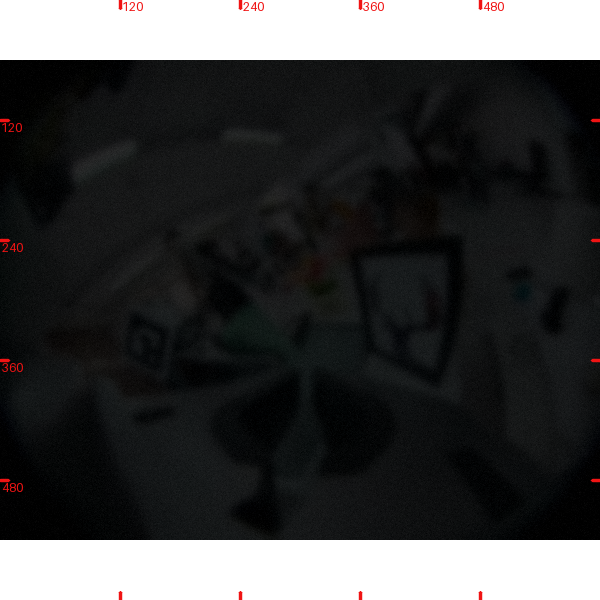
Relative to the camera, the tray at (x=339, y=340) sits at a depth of 33.3 cm.
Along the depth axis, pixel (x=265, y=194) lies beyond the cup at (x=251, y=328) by 354.9 cm.
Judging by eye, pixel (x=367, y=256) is 18.6 cm from the camera.
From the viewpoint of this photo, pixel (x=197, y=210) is 241.9 cm away.
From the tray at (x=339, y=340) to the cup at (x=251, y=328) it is 24.6 cm.
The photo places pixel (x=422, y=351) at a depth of 15.5 cm.
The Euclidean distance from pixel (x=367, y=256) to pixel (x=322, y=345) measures 24.8 cm.
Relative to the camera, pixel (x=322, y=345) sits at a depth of 35.2 cm.
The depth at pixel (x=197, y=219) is 261.5 cm.
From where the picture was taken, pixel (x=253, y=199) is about 358.1 cm away.
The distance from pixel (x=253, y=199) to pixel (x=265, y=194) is 41.9 cm.
